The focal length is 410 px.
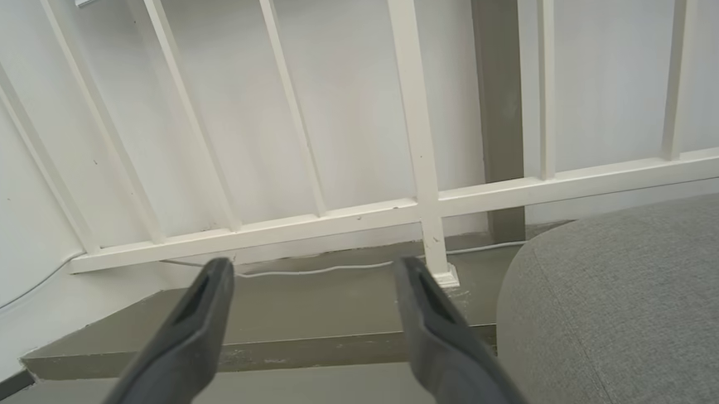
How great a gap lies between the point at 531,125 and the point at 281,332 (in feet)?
2.181

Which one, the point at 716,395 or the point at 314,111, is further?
the point at 314,111

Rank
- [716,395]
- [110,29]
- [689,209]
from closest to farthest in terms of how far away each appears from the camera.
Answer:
[716,395] < [689,209] < [110,29]

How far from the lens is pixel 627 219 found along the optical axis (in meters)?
0.431

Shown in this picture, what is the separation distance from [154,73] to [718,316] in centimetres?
106.1

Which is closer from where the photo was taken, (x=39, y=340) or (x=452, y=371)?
(x=452, y=371)

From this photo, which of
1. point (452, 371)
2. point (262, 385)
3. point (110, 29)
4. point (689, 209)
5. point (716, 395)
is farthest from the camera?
point (110, 29)

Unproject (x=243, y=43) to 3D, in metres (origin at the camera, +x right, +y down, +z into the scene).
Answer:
(-0.261, -0.358, 0.919)

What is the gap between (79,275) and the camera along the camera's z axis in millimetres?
905

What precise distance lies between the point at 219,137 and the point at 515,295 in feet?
2.620

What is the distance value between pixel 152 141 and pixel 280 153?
33.7 cm

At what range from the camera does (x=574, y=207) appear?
0.956 meters

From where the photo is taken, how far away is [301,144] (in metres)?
0.743

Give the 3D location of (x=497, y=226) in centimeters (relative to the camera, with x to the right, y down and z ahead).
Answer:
(30.4, 5.8, 95.7)

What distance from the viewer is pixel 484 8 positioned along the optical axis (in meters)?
0.813

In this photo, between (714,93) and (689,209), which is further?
(714,93)

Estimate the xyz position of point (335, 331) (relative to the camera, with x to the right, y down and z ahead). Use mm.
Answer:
(-45, 246, 753)

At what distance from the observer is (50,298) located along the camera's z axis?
0.871m

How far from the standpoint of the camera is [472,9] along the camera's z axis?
2.752ft

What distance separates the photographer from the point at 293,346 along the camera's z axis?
2.470 ft

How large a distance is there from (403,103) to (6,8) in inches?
32.14

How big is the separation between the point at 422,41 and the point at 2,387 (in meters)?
1.271

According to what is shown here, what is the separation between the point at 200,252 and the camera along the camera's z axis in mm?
841
